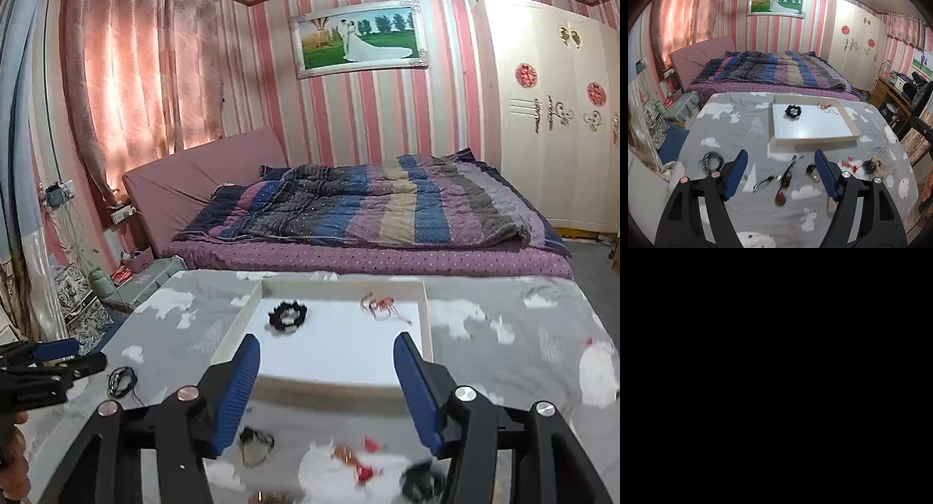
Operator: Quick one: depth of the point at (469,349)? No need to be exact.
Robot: 0.4 m
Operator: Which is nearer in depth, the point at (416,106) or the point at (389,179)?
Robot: The point at (389,179)
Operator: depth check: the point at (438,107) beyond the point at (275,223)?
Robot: Yes
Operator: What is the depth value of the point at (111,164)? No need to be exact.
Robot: 1.4 m
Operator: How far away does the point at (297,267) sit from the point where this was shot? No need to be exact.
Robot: 1.3 m
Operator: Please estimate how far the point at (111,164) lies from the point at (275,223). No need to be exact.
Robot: 1.1 m
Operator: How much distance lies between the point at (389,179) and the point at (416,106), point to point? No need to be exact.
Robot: 1.1 m
